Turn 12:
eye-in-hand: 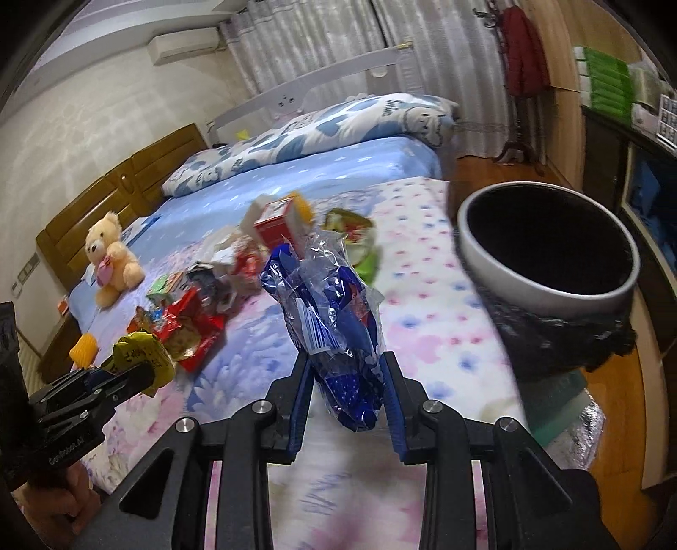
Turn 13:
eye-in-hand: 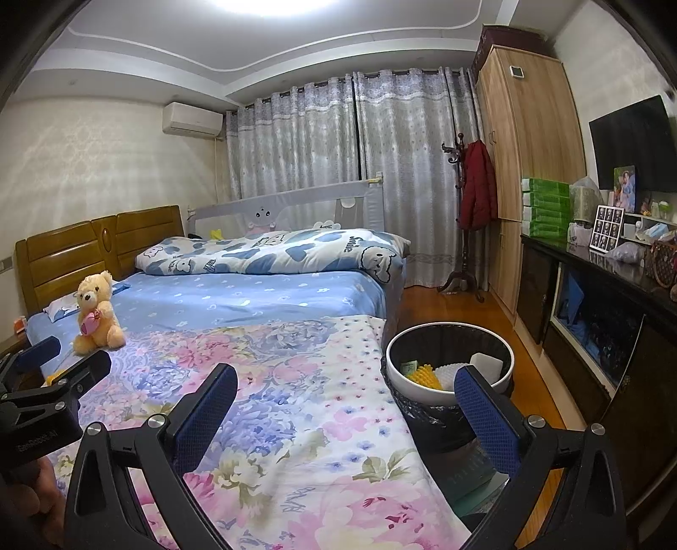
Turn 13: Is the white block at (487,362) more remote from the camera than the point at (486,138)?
no
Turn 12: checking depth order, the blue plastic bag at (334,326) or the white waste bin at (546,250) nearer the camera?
blue plastic bag
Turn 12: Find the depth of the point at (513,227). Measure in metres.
0.281
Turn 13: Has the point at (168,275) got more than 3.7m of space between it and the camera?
no
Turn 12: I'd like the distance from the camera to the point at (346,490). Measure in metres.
0.125
